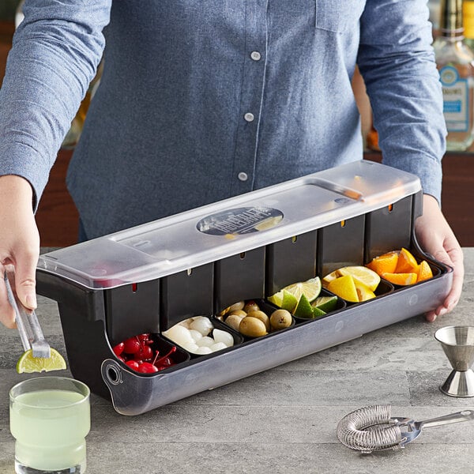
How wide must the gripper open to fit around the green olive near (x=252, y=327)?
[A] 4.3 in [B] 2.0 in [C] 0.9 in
[C]

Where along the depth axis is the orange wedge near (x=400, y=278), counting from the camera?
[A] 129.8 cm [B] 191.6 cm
[B]

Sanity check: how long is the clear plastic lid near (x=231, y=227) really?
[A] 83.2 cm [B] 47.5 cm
[B]

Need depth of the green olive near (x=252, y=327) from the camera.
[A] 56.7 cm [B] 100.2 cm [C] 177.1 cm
[C]

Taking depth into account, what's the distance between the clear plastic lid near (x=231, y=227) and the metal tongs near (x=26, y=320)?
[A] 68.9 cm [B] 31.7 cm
[B]

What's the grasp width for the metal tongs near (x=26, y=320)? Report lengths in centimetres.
2.3 cm

